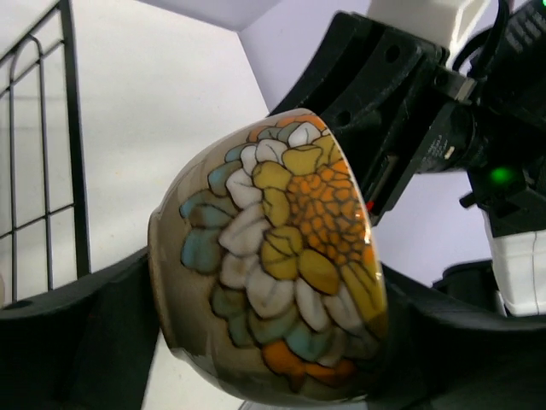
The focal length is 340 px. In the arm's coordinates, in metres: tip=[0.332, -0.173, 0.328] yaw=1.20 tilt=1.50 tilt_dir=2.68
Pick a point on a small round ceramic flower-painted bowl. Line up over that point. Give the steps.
Small round ceramic flower-painted bowl: at (266, 268)
Spot straight below the gripper: (2, 332)
Error right in the image ~ -0.039 m, after correcting for the viewing angle (in raw pixels, the point is right of the landing spot)
Error up in the image ~ -0.032 m, after correcting for the viewing angle (in raw pixels, the point is above the landing spot)
Image right, in the arm's axes = (cos(yaw), sin(yaw)) = (cos(1.20), sin(1.20)) = (0.362, 0.932)
Image up, in the arm's axes = (-sin(yaw), cos(yaw)) = (-0.932, 0.362)
Move = error right * image right + error up * image up = -0.039 * (0.362, 0.932) + (-0.032) * (-0.932, 0.362) = (0.016, -0.048) m
New position = tip + move = (0.332, -0.173) + (0.016, -0.048) = (0.348, -0.221) m
Distance to move = sqrt(0.016**2 + (-0.048)**2) = 0.051 m
Lined up to begin with (within 0.02 m)? 0.051 >= 0.02, so no
